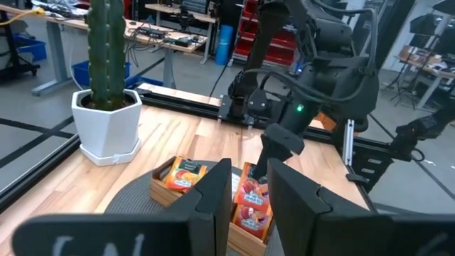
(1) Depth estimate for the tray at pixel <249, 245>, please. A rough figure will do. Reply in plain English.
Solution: About 38 centimeters.
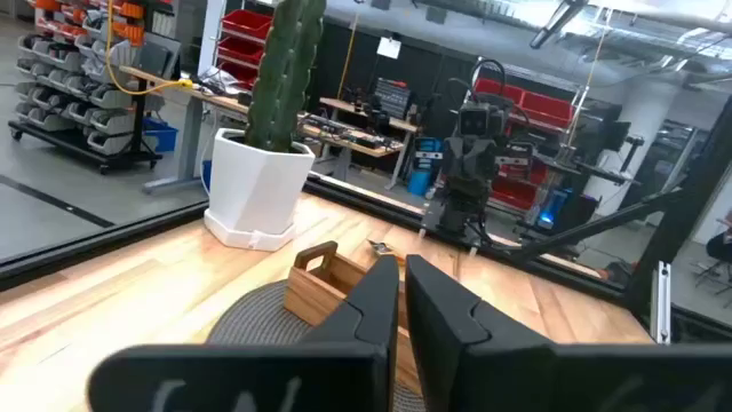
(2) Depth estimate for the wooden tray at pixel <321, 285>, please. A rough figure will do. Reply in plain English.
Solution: About 37 centimeters.
